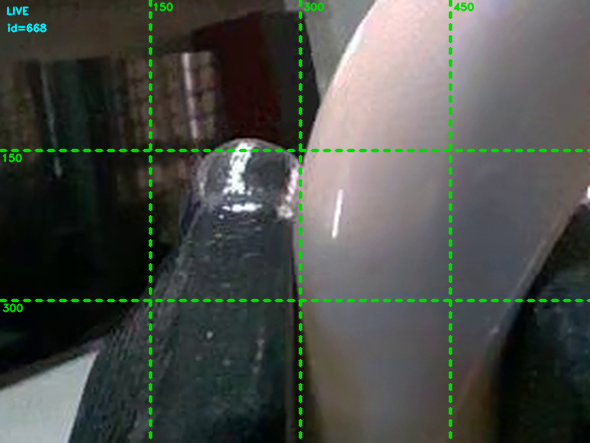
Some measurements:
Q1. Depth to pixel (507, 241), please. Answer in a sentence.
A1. The depth of pixel (507, 241) is 6.5 cm.

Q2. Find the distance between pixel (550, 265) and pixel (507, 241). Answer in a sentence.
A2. Pixel (550, 265) and pixel (507, 241) sit about 0.7 cm from each other.

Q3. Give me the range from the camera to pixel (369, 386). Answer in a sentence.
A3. The range from the camera to pixel (369, 386) is 7.1 cm.

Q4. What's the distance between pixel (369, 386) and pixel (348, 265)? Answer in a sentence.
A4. Measured in 3D, the distance from pixel (369, 386) to pixel (348, 265) is 1.0 cm.

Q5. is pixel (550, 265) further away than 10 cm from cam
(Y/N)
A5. N.

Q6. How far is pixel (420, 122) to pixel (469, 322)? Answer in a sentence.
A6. From pixel (420, 122) to pixel (469, 322) it is 1.6 cm.

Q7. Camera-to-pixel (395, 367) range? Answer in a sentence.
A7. In this image, the depth of pixel (395, 367) is roughly 7.0 cm.

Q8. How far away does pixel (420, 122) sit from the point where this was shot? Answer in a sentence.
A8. Pixel (420, 122) lies at roughly 6.3 cm from the camera.

